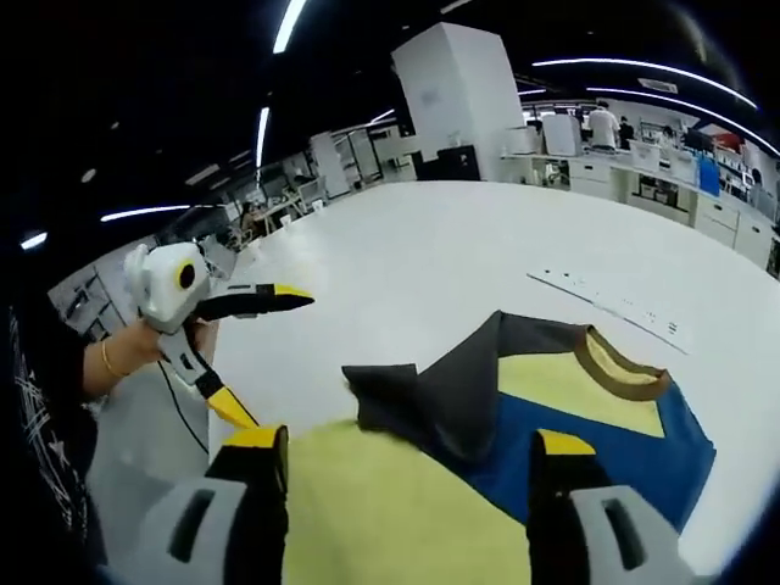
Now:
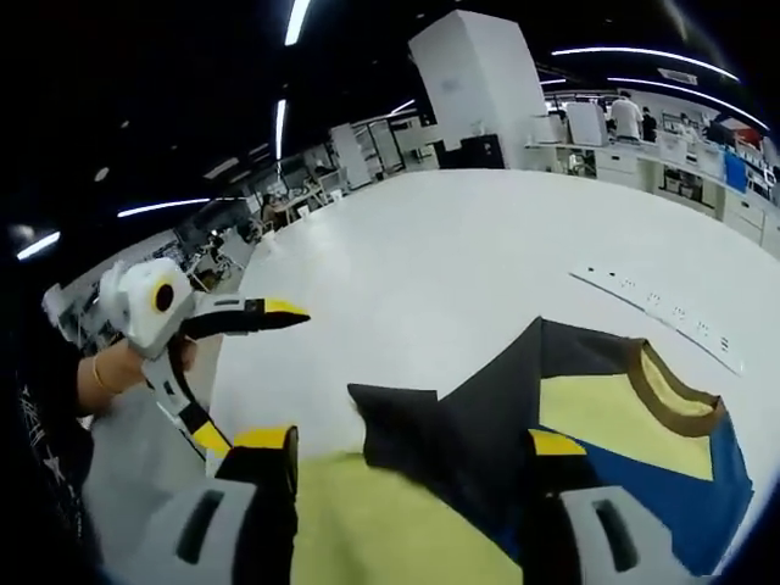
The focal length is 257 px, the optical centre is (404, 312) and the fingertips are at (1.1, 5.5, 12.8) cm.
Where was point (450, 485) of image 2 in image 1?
[429, 438]
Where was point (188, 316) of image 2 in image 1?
[203, 298]
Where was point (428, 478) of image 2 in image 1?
[411, 434]
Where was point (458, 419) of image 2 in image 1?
[435, 387]
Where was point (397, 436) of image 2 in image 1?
[385, 404]
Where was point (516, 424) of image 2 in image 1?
[480, 390]
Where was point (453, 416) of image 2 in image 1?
[431, 384]
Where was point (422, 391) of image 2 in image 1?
[403, 366]
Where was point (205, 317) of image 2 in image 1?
[218, 299]
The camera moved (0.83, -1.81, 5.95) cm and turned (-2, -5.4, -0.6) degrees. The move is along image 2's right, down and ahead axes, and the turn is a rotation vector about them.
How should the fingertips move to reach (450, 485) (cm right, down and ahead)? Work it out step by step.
Same point in image 1: (429, 438)
Lens distortion: too large to triangulate
Estimated depth: about 15.3 cm
Right of the camera: about 3.3 cm
Down from the camera: about 12.5 cm
From the fingertips = (right, down, depth) - fingertips = (3.3, 12.5, 15.3) - (1.1, 5.5, 12.8) = (2.2, 7.0, 2.5) cm
Between the fingers? no
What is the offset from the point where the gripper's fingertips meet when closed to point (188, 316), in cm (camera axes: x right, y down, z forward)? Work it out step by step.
Same point in image 1: (203, 298)
Lens distortion: too large to triangulate
Estimated depth: about 18.0 cm
Right of the camera: about -20.5 cm
Down from the camera: about 0.3 cm
From the fingertips = (right, down, depth) - fingertips = (-20.5, 0.3, 18.0) - (1.1, 5.5, 12.8) = (-21.6, -5.2, 5.2) cm
Between the fingers? no
